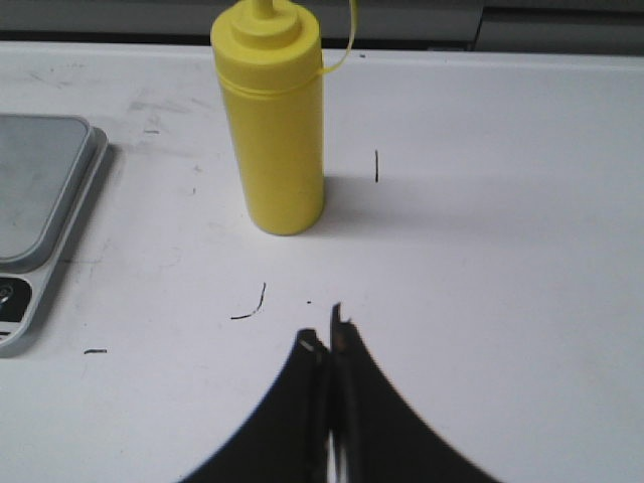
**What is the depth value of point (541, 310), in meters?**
It's 0.353 meters away.

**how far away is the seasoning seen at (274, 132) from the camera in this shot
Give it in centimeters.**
Roughly 29.6 centimeters.

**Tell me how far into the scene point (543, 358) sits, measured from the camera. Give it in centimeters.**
It's roughly 33.2 centimeters from the lens.

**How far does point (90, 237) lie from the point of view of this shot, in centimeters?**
I'd say 39.2 centimeters.

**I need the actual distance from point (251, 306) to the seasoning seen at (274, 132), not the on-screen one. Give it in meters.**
I get 0.131 meters.

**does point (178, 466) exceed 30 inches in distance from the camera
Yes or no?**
No.

